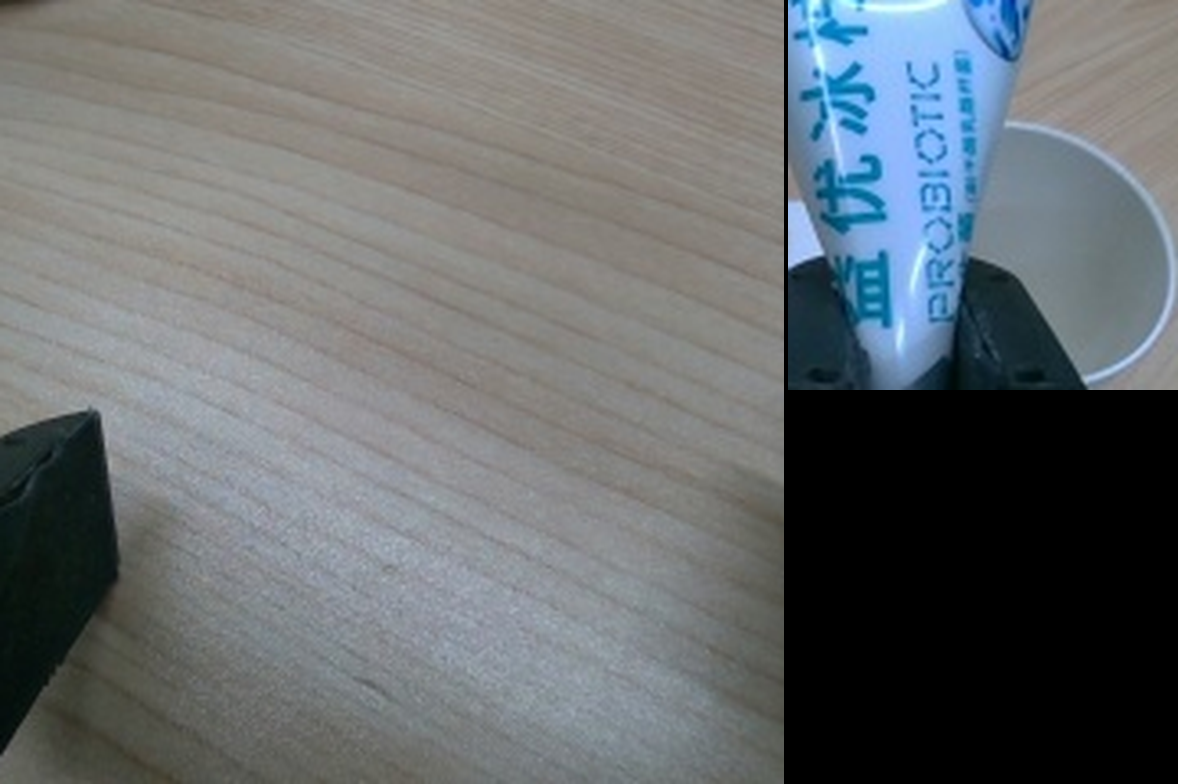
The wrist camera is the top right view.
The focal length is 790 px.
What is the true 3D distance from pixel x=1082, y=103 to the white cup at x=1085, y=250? 5.4 inches
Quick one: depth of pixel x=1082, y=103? 14.2 inches
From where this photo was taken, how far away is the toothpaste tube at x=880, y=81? 3.4 inches
